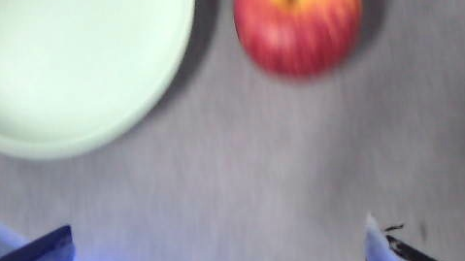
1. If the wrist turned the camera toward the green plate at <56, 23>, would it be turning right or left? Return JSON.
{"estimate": "left"}
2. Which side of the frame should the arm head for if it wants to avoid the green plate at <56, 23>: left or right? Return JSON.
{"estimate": "right"}
